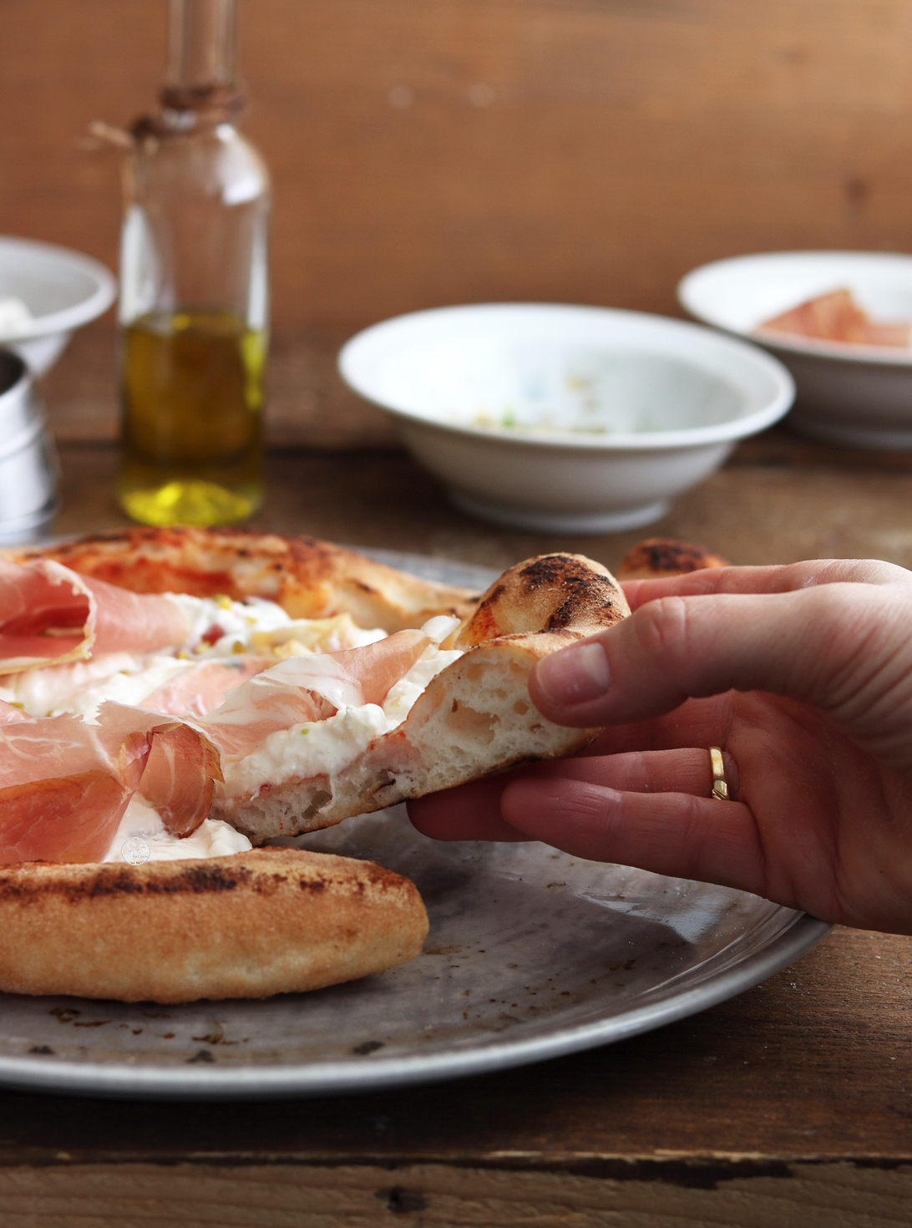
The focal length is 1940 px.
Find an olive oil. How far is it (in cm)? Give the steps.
Location: (192, 419)
Opposite edges: (190, 522), (194, 311)
Span in pixels = √((194 − 190)² + (522 − 311)²) = 211 px
True span ≈ 9.0 cm
Distance = focal length × true span ÷ span in pixels = 1940 × 9.0 ÷ 211 = 82.7 cm
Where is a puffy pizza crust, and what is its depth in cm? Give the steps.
Location: (259, 572)
Opposite edges: (9, 550), (473, 602)
Span in pixels = √((473 − 9)² + (602 − 550)²) = 467 px
True span ≈ 15.5 cm
Distance = focal length × true span ÷ span in pixels = 1940 × 15.5 ÷ 467 = 64.4 cm
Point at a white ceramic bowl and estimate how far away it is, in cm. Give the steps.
Location: (585, 399)
Opposite edges: (342, 378), (773, 421)
Span in pixels = √((773 − 342)² + (421 − 378)²) = 433 px
True span ≈ 20.9 cm
Distance = focal length × true span ÷ span in pixels = 1940 × 20.9 ÷ 433 = 93.6 cm
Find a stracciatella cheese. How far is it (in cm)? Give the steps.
Location: (339, 727)
Opposite edges: (224, 796), (459, 651)
Span in pixels = √((459 − 224)² + (796 − 651)²) = 276 px
True span ≈ 7.6 cm
Distance = focal length × true span ÷ span in pixels = 1940 × 7.6 ÷ 276 = 53.4 cm
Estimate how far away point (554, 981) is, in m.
0.505
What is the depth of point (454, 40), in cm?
114.6
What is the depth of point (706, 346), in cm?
95.4
